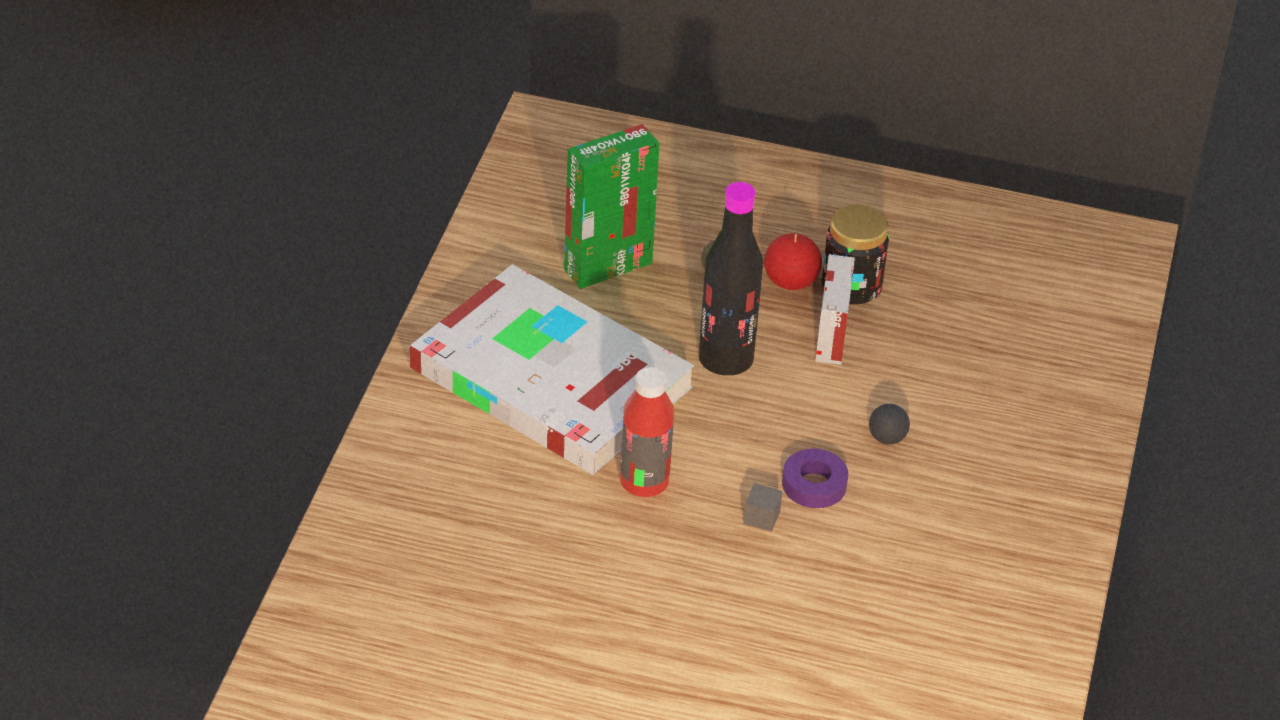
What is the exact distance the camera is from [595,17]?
330.7cm

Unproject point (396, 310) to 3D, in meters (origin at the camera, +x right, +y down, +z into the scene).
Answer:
(-0.347, -0.071, 3.923)

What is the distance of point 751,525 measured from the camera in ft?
9.118

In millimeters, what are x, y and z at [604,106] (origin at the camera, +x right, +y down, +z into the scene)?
(-44, -312, 3395)

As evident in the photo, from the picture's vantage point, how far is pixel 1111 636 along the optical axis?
139.09 inches

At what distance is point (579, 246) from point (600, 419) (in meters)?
0.240

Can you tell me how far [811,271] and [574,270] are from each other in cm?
26.0

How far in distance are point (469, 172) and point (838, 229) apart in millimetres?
1279

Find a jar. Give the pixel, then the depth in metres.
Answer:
[861, 244], 2.964 metres

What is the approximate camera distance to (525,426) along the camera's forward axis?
2851 millimetres

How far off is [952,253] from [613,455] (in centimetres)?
50.6

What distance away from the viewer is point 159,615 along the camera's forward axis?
3.491 metres

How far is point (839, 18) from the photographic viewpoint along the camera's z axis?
10.544 ft

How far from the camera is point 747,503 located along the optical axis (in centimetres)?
276.1

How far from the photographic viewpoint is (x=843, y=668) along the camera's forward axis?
264.9 cm

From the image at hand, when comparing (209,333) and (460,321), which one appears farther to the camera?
(209,333)

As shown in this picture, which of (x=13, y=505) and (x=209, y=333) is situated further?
(x=209, y=333)

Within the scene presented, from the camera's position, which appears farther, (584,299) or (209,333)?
(209,333)
